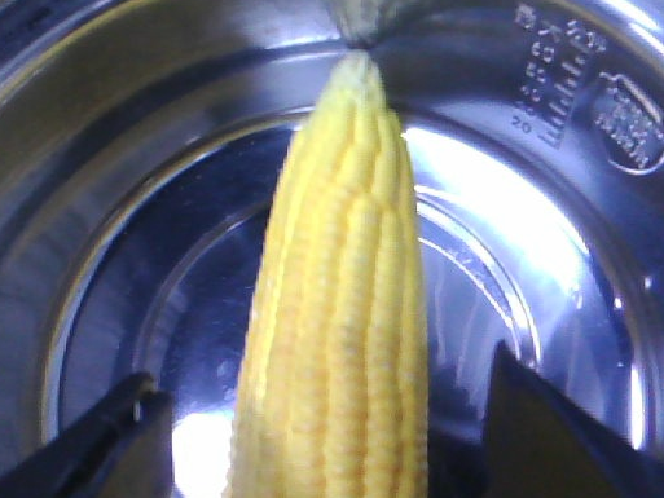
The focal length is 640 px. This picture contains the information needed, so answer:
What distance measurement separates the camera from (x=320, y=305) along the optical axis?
0.423ft

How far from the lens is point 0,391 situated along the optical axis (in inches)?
7.45

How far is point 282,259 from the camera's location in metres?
0.138

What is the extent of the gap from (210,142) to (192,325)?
0.065 metres

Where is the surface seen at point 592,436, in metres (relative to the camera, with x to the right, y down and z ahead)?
(0.035, 0.025, 0.087)

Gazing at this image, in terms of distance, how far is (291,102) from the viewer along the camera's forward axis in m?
0.225

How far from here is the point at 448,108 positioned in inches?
8.56

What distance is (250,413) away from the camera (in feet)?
0.418

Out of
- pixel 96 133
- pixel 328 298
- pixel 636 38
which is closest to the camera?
pixel 328 298

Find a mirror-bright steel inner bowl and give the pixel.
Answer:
(97, 203)

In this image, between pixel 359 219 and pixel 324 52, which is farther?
pixel 324 52

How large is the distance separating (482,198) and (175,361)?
118mm

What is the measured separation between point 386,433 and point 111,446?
0.177ft

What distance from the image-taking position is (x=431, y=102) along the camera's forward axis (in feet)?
0.719

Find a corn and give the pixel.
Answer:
(337, 333)

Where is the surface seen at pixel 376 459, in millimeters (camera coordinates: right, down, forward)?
(8, 39, 120)

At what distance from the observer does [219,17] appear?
194mm

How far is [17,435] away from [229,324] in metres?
0.072

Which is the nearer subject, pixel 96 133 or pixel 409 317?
pixel 409 317
